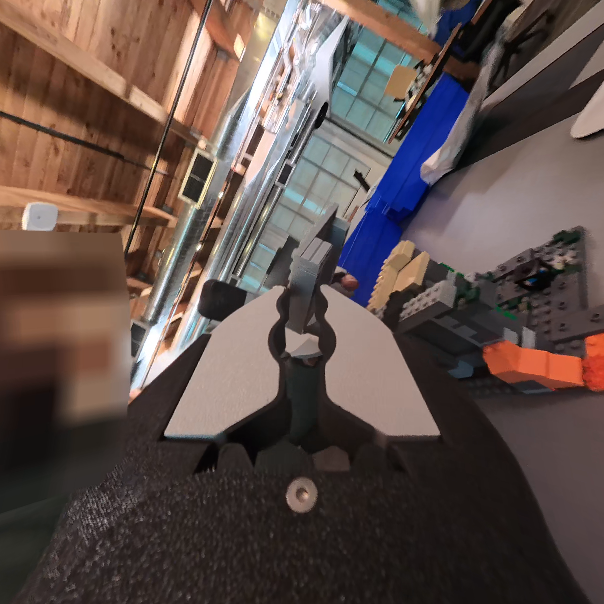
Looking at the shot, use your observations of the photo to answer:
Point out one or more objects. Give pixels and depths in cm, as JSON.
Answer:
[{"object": "brick build", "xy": [467, 308], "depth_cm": 14.6}]

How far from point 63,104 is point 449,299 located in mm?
3550

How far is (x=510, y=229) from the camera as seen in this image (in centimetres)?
27.3

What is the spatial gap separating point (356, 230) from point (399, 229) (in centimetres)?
12.2

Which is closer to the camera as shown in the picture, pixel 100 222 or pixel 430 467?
pixel 430 467

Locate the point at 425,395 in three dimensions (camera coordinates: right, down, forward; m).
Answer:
(0.034, 0.026, 0.072)

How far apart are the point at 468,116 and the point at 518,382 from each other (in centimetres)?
50.5

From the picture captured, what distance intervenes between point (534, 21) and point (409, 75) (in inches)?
48.20

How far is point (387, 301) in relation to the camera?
0.665 feet

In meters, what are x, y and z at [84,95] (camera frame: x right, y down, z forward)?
(-1.990, -1.884, 2.486)

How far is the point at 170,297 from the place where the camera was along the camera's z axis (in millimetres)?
4236

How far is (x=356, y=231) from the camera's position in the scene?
2.479 ft

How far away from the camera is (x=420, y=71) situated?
9.002 feet

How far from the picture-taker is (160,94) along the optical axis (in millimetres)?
3244

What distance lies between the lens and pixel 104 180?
3.119 meters

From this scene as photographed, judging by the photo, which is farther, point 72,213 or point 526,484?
point 72,213

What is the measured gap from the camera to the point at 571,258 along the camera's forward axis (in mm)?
182

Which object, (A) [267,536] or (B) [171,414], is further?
(B) [171,414]
